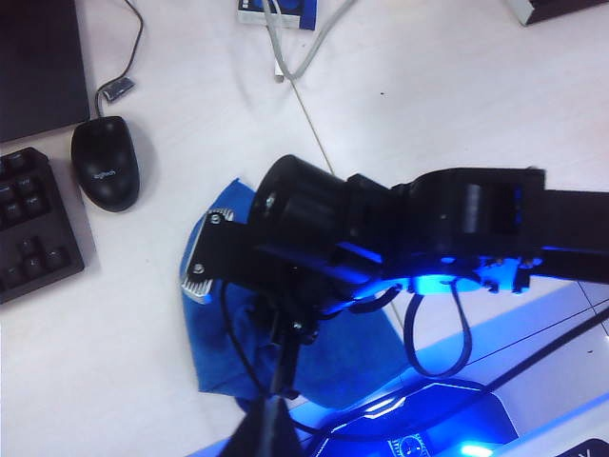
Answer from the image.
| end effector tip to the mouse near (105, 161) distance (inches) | 17 |
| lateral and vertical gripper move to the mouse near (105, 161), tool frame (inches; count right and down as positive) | [-8, 3] |
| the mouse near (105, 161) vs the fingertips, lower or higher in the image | higher |
